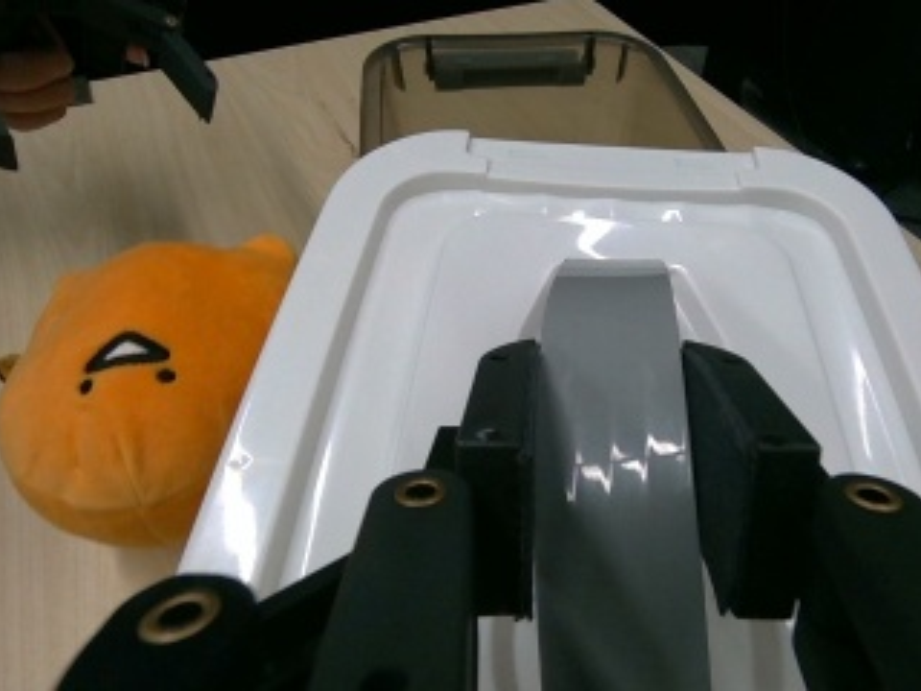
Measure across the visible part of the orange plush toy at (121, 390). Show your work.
Actual size ≈ 12.0 cm
Edge pixels: (66, 530), (180, 244)
Apparent size = √((180 − 66)² + (530 − 244)²) = 308 px
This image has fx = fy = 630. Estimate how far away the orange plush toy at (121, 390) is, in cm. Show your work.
Depth = focal length × actual size ÷ apparent size = 630 × 12.0 ÷ 308 = 24.5 cm
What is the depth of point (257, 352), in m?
0.25
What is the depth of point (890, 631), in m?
0.05
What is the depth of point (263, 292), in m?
0.27
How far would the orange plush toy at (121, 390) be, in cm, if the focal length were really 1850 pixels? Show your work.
Depth = focal length × actual size ÷ apparent size = 1850 × 12.0 ÷ 308 = 72.1 cm
